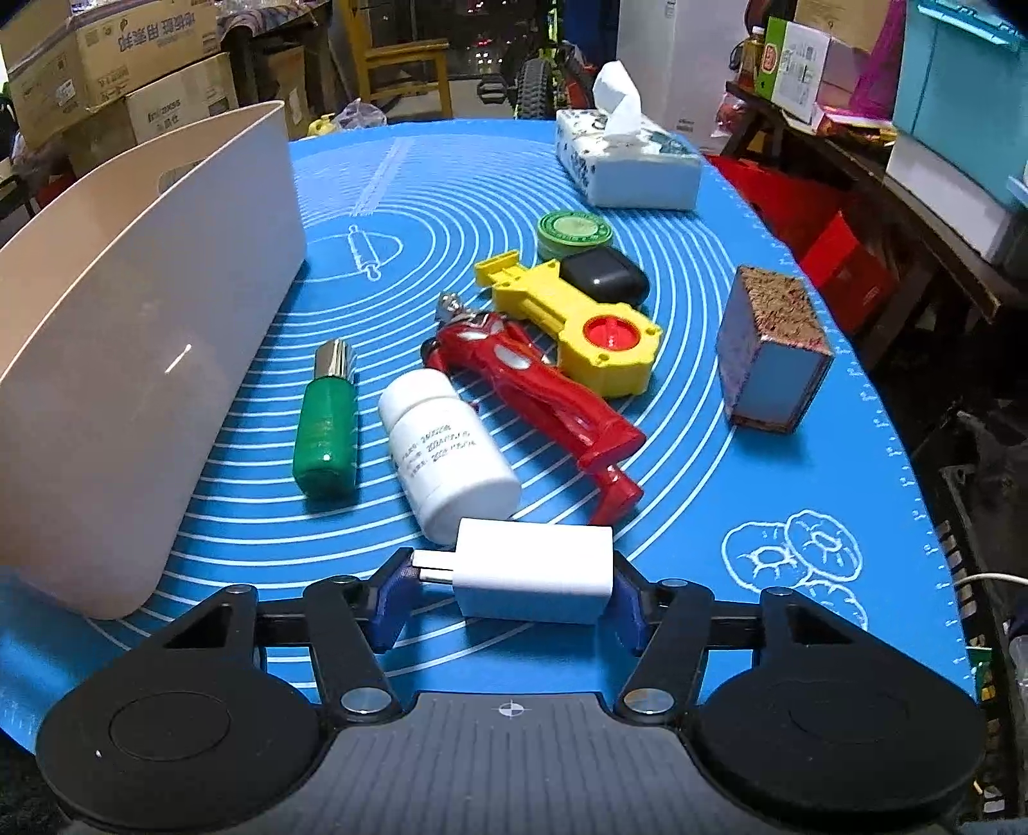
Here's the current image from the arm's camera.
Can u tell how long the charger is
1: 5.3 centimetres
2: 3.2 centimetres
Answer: 1: 5.3 centimetres
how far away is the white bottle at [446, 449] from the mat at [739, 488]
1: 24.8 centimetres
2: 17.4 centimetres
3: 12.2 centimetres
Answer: 3: 12.2 centimetres
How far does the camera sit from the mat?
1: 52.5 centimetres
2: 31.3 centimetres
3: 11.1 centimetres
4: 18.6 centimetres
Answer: 4: 18.6 centimetres
